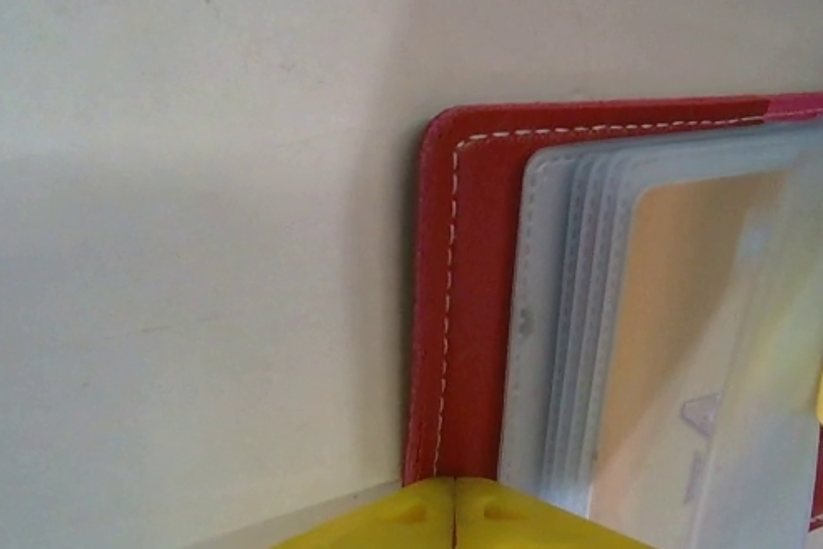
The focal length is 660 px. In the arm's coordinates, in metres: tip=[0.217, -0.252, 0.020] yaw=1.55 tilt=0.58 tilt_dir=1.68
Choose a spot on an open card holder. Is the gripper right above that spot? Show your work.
Open card holder: pixel (469, 286)
Going straight down, the gripper lands at: (440, 495)
Error right in the picture ≈ 0.001 m
Error up in the picture ≈ 0.035 m
Picture right, in the arm's axes = (cos(yaw), sin(yaw)) = (cos(1.55), sin(1.55)) = (0.021, 1.000)
Picture up, in the arm's axes = (-sin(yaw), cos(yaw)) = (-1.000, 0.021)
Move = error right * picture right + error up * picture up = 0.001 * (0.021, 1.000) + 0.035 * (-1.000, 0.021) = (-0.035, 0.002) m
Target = tip + move = (0.217, -0.252) + (-0.035, 0.002) = (0.182, -0.250) m
Distance to move = sqrt((-0.035)^2 + 0.002^2) = 0.035 m
Lined up (within 0.02 m)? 0.035 >= 0.02, so no
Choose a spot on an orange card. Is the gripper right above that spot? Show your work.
Orange card: pixel (694, 301)
Going straight down, the gripper lands at: (440, 495)
Error right in the picture ≈ 0.036 m
Error up in the picture ≈ 0.027 m
Picture right, in the arm's axes = (cos(yaw), sin(yaw)) = (cos(1.55), sin(1.55)) = (0.021, 1.000)
Picture up, in the arm's axes = (-sin(yaw), cos(yaw)) = (-1.000, 0.021)
Move = error right * picture right + error up * picture up = 0.036 * (0.021, 1.000) + 0.027 * (-1.000, 0.021) = (-0.026, 0.037) m
Target = tip + move = (0.217, -0.252) + (-0.026, 0.037) = (0.191, -0.215) m
Distance to move = sqrt((-0.026)^2 + 0.037^2) = 0.045 m
Lined up (within 0.02 m)? 0.045 >= 0.02, so no
